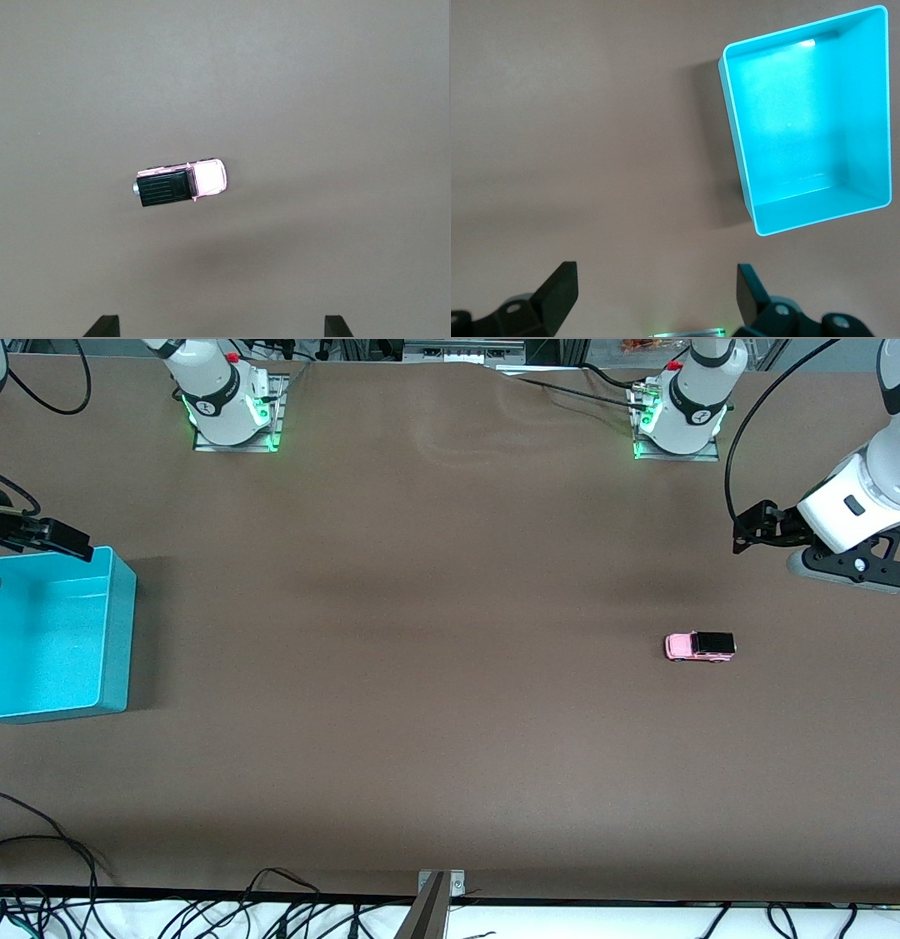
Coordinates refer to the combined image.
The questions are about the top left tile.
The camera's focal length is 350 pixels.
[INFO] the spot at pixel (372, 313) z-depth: 22.2 inches
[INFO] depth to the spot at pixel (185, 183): 19.0 inches
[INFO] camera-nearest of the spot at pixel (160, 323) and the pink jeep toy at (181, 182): the pink jeep toy at (181, 182)
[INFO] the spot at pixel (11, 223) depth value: 21.2 inches
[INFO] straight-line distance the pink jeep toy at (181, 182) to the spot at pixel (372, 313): 15.5 inches
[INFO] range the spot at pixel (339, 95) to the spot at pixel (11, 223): 20.9 inches
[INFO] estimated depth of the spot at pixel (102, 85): 20.1 inches
